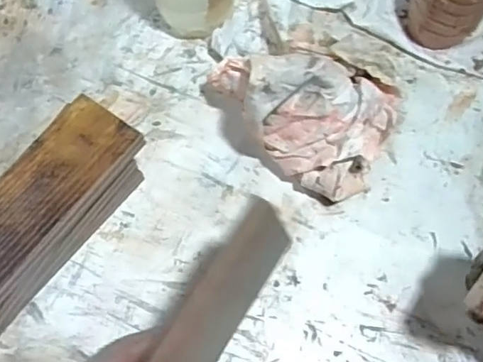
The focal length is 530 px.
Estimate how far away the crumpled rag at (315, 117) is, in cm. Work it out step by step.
Opposite edges: (213, 70), (379, 152)
Physical size ≈ 14.9 cm
Apparent size = √((379 - 213)² + (152 - 70)²) = 185 px
Distance = focal length · physical size / apparent size = 530 · 14.9 / 185 = 42.7 cm
